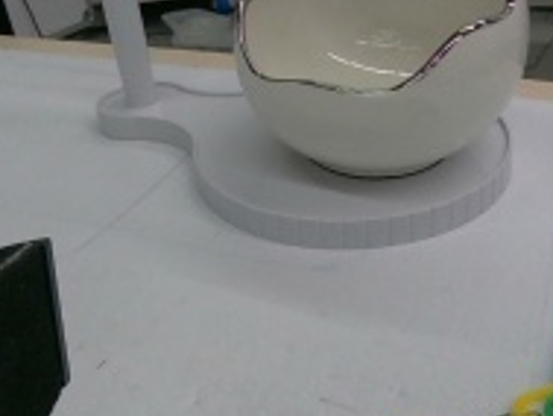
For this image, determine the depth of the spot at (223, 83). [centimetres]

46 cm

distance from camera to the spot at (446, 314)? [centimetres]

24 cm

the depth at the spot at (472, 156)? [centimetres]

31 cm

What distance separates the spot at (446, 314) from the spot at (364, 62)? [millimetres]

156 mm

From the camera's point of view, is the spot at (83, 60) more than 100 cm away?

no

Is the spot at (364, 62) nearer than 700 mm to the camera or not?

yes

